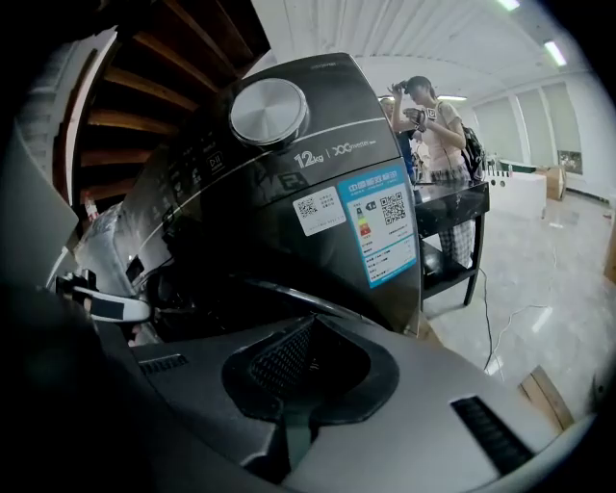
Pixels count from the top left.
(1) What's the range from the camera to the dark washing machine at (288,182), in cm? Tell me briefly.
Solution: Looks like 11.2 cm.
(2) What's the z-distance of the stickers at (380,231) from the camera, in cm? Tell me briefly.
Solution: 12.6 cm, roughly.
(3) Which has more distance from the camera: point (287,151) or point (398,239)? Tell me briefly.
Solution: Point (398,239), it's more distant.
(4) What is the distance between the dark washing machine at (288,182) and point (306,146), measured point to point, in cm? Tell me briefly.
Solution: About 3.2 cm apart.
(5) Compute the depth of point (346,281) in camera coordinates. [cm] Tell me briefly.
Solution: Looks like 14.0 cm.
